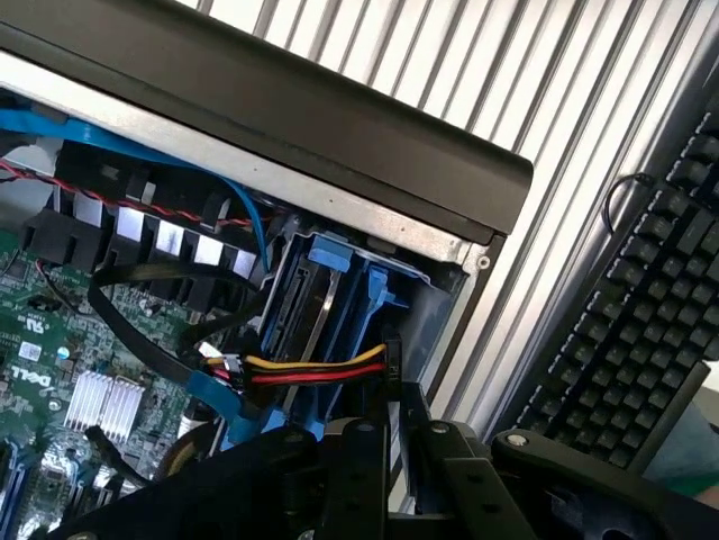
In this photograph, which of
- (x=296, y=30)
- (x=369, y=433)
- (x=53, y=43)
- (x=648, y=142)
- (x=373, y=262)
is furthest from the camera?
(x=648, y=142)

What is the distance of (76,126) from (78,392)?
0.227 m

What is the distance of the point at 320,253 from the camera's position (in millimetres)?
169

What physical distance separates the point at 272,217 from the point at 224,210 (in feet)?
0.077

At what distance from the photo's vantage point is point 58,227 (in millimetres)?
222

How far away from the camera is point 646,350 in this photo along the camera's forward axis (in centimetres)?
33.3

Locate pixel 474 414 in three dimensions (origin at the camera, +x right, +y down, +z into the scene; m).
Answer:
(0.097, 0.117, 0.370)

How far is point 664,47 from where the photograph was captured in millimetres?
326

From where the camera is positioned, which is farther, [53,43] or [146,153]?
[146,153]

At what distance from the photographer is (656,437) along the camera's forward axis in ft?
1.158

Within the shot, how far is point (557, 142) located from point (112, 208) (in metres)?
0.304

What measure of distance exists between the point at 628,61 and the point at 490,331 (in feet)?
0.748

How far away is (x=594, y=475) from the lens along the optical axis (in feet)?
0.292

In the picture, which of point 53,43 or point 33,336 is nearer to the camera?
point 53,43

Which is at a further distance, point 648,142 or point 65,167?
point 648,142

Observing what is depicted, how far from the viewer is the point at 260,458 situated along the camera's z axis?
0.308 feet

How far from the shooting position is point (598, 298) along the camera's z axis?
0.328 metres

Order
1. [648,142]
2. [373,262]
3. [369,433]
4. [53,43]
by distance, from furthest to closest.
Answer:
1. [648,142]
2. [373,262]
3. [53,43]
4. [369,433]

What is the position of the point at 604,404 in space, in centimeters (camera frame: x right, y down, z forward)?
(19.1, 10.1, 34.1)

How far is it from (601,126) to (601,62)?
4.6cm

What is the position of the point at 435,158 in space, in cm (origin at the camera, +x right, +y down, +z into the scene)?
(2.7, -4.2, 15.8)

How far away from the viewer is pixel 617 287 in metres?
0.329

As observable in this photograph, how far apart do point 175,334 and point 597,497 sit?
0.949ft
